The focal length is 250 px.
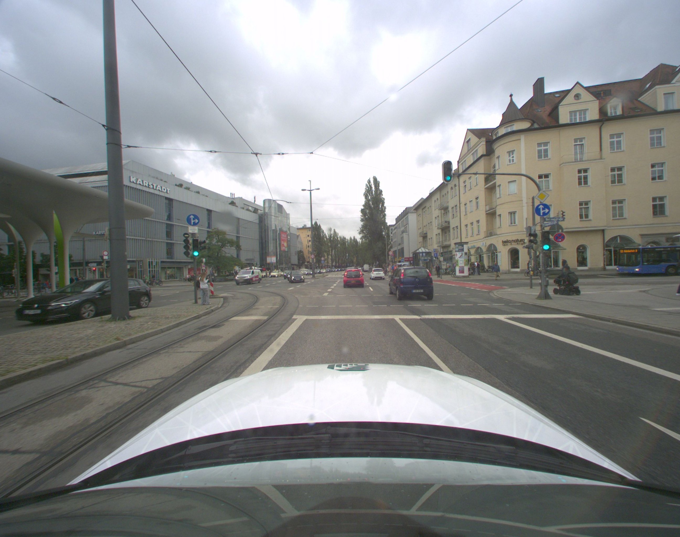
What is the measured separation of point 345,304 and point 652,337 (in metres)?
8.58

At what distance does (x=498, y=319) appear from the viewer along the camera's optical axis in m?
7.43

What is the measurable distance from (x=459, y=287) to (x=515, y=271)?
1869cm

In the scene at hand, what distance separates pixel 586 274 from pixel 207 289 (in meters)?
35.9

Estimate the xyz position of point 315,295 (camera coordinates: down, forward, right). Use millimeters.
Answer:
(1635, 14706, -1675)

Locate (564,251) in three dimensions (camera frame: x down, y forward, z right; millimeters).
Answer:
(-1860, 30228, 26150)

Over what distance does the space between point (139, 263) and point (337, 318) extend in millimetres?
50848

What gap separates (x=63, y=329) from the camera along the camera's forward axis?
21.3 feet

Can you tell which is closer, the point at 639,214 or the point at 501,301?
the point at 501,301

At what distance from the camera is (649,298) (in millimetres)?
9904

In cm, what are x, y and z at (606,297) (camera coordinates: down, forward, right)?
(125, 1055, 1086)

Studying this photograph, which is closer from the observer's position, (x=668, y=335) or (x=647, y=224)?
(x=668, y=335)

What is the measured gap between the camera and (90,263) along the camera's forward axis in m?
38.1

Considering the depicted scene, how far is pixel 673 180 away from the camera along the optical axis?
2813 cm

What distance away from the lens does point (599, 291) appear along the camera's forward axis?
42.9 feet

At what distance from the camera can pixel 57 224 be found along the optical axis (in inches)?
707

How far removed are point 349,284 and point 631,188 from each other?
35.1 m

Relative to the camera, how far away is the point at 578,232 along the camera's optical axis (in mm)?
29884

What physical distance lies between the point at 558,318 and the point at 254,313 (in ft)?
31.4

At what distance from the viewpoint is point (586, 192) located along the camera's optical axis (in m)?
29.2

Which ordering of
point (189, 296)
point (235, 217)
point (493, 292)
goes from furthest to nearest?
point (235, 217)
point (189, 296)
point (493, 292)

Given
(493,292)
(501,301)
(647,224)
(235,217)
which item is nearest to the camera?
(501,301)

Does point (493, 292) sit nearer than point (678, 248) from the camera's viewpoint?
Yes
